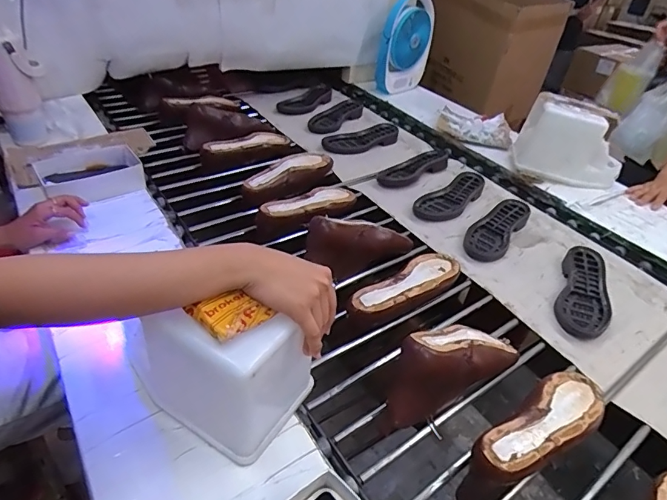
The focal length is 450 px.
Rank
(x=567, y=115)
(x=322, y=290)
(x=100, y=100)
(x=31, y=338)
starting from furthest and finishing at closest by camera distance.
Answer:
(x=100, y=100) > (x=567, y=115) > (x=31, y=338) > (x=322, y=290)

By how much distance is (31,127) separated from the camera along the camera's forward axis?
106.3cm

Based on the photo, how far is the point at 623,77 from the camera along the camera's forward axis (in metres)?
1.71

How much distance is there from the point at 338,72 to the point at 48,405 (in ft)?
4.60

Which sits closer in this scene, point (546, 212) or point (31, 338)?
point (31, 338)

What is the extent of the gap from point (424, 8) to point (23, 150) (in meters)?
1.31

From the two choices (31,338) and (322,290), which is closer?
(322,290)

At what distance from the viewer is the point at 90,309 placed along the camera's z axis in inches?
16.72

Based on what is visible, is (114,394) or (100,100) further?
(100,100)

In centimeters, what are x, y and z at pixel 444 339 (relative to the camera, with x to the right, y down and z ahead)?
(15.6, 12.5, 63.5)

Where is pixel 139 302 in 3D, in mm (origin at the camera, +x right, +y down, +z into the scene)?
(-187, 50, 434)

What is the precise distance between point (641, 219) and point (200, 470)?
1082mm

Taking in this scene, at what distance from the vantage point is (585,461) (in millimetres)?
756

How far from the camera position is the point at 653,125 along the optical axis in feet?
4.96

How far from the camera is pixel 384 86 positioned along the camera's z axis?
157.2 cm

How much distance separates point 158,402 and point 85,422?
0.08 metres

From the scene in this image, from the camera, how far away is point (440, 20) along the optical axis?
2.26m

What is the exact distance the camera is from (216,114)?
1.21m

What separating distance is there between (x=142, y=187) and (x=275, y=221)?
11.65 inches

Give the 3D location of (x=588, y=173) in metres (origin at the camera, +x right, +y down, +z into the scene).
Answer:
(0.640, -0.193, 1.141)

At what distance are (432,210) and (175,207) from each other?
579 millimetres

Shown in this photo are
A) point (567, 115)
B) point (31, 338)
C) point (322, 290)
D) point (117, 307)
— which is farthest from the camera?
point (567, 115)

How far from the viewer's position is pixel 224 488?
1.608ft
